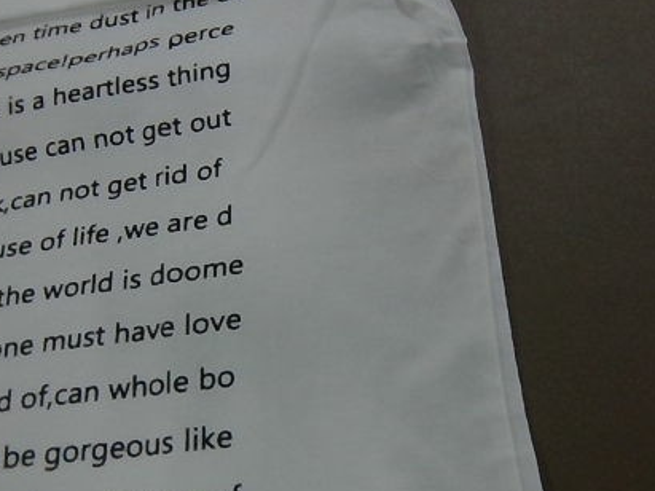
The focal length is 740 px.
pixel <375, 198> depth ... 0.292 m.
lens-to-pixel <56, 271> distance ... 0.315 m.
pixel <53, 164> z-depth ... 0.337 m.
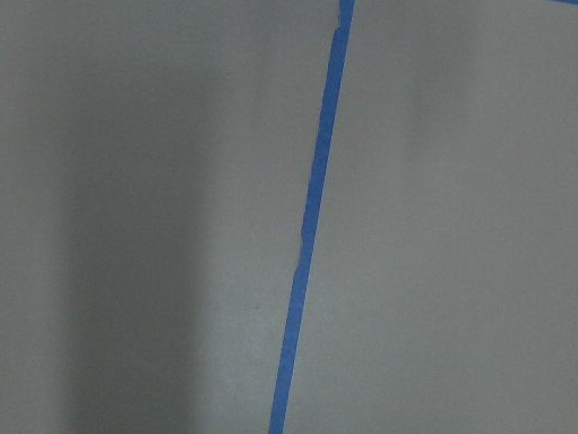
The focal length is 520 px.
pixel <76, 332> depth ... 0.352 m.
lens-to-pixel <397, 183> distance ... 0.341 m.
pixel <365, 14> z-depth ... 0.325 m.
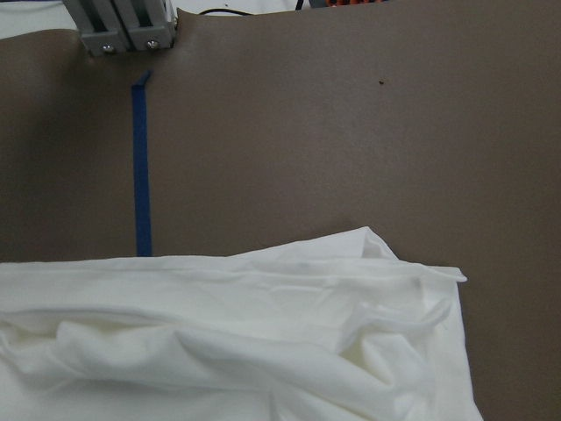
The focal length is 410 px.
pixel <267, 216> depth ... 0.279 m.
lens-to-pixel <35, 103> distance ... 0.302 m.
pixel <546, 196> z-depth ... 0.290 m.
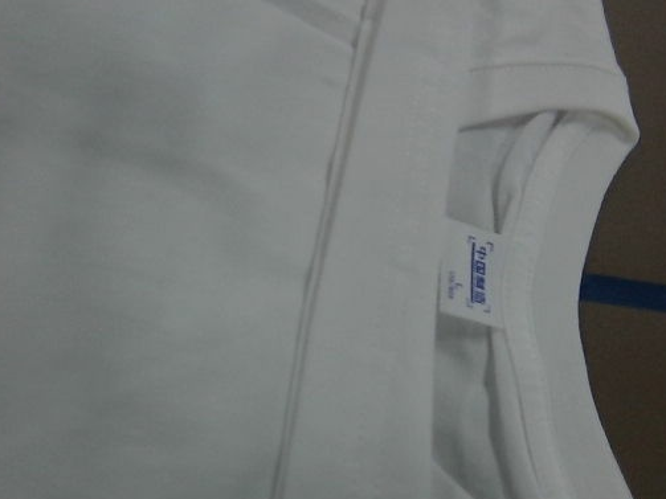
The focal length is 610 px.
pixel <321, 407> depth ... 0.163 m.
lens-to-pixel <172, 129> distance ... 0.182 m.
pixel <319, 77> z-depth ... 0.200 m.
